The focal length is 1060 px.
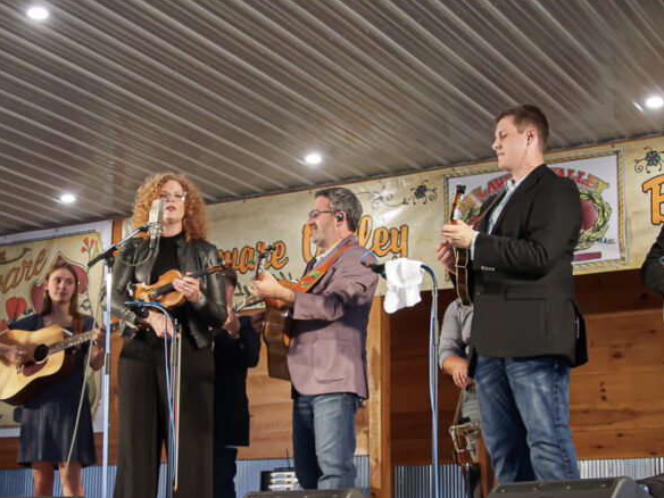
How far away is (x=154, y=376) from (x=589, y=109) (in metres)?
3.65

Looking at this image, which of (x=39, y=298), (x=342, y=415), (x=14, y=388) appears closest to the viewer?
(x=342, y=415)

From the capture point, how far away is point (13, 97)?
6.85m

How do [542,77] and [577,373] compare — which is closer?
[542,77]

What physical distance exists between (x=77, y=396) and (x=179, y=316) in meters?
1.77

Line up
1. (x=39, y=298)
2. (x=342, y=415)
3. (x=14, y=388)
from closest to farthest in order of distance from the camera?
(x=342, y=415) < (x=14, y=388) < (x=39, y=298)

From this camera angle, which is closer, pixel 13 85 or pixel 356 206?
pixel 356 206

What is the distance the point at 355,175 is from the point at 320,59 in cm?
214

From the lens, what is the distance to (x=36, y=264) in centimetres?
951

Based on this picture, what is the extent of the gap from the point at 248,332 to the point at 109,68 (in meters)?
1.85

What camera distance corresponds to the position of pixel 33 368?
609 centimetres

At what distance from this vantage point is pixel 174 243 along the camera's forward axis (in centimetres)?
502

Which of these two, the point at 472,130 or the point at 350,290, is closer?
the point at 350,290

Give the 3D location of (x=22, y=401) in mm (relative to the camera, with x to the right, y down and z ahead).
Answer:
(-1808, 893, 6177)

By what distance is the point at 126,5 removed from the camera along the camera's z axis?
222 inches

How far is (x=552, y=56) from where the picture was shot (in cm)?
625

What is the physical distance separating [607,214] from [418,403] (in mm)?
2546

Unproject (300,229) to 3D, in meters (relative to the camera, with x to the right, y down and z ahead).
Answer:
(-0.25, -0.16, 8.54)

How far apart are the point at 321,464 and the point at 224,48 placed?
2766 mm

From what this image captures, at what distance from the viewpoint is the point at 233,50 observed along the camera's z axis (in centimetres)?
618

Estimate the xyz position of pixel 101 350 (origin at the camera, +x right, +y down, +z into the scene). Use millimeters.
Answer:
(-1360, 601, 6257)

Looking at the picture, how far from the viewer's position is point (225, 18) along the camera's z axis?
5.79 metres

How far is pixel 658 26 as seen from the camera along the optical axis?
5.81m
